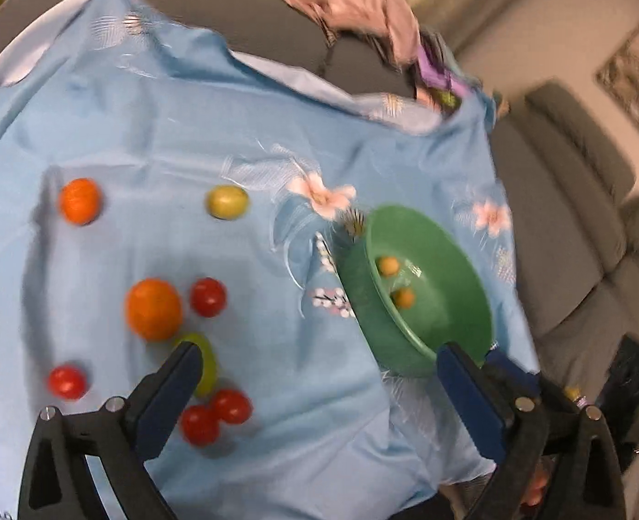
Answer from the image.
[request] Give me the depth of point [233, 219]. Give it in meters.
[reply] 0.289 m
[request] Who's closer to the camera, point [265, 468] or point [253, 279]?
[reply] Point [265, 468]
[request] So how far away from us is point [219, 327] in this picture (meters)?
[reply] 0.223 m
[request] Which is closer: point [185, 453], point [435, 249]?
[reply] Point [185, 453]
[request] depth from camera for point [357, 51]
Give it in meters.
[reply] 0.519 m
